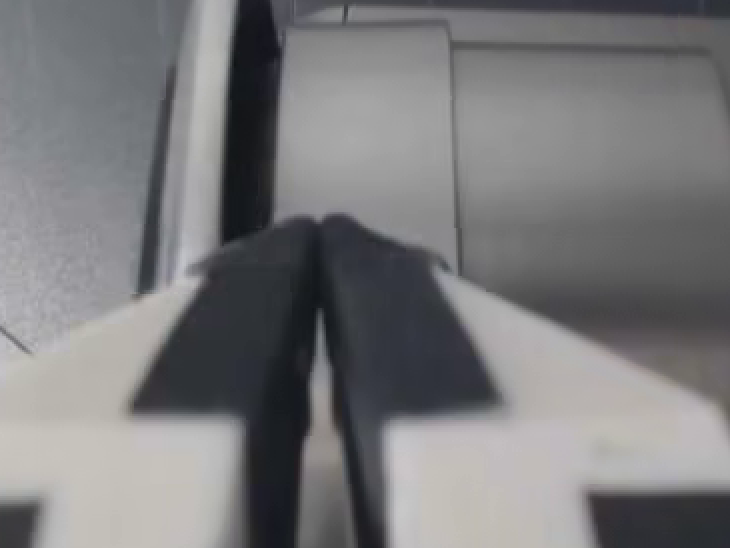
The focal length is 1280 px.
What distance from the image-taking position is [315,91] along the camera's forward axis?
23.1 cm

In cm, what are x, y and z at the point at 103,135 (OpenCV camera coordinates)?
(-9.7, -5.1, 46.9)

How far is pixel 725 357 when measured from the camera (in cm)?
22.1

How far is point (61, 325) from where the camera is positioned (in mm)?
496

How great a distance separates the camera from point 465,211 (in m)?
0.221

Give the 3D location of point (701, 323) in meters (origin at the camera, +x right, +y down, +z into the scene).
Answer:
(0.057, 0.008, 0.220)

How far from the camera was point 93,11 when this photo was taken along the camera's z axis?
0.449 meters

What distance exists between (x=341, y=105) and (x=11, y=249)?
28.7 cm

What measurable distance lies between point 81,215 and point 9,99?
0.051 metres

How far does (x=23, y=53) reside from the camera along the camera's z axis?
1.495 feet

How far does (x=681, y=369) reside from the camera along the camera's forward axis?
0.220 meters

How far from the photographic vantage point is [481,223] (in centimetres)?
22.1

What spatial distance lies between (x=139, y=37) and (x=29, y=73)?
43 millimetres

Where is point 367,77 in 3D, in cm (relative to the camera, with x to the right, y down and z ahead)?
(0.0, -3.6, 23.3)

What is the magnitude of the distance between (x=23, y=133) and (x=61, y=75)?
2.7 centimetres

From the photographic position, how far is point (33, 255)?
0.485 meters

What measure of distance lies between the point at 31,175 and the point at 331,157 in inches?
10.93

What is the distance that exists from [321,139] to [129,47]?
249 millimetres
